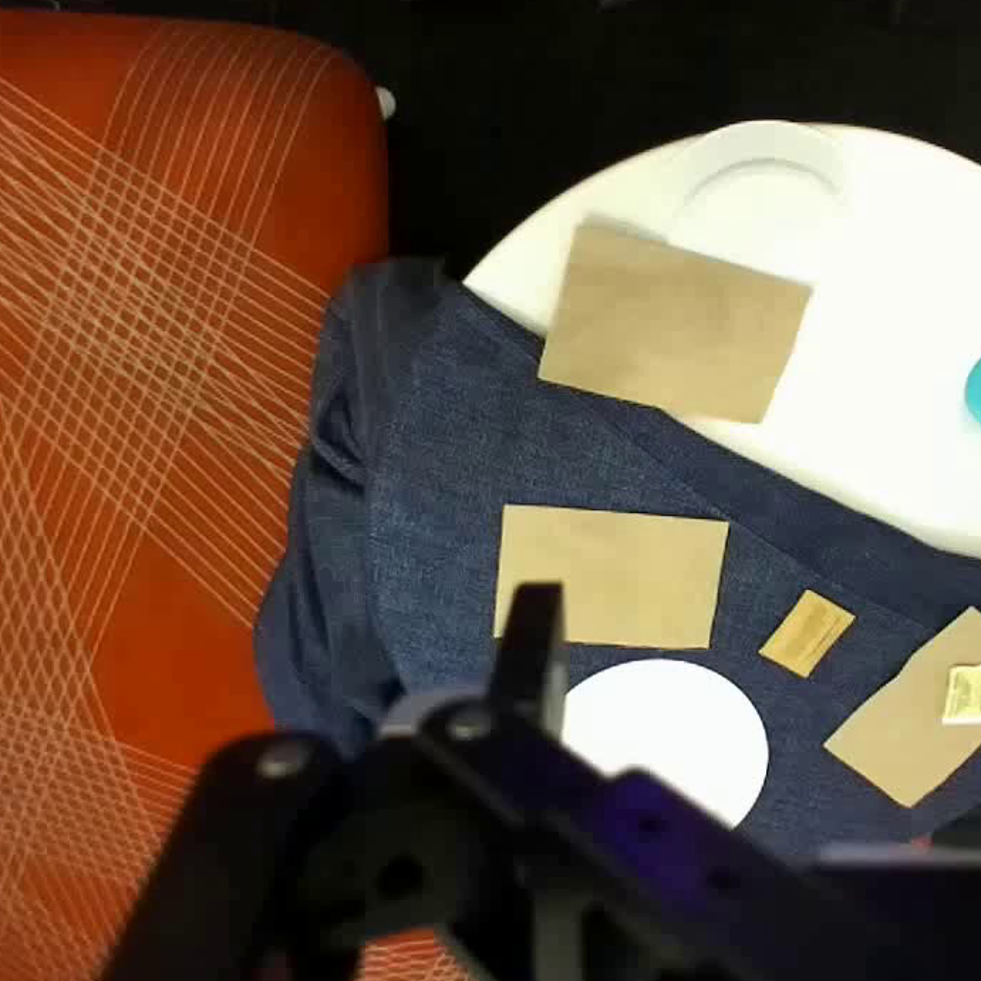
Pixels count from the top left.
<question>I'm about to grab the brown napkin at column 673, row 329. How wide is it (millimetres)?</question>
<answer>~106 millimetres</answer>
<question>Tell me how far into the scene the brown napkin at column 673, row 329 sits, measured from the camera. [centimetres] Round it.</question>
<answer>~71 centimetres</answer>
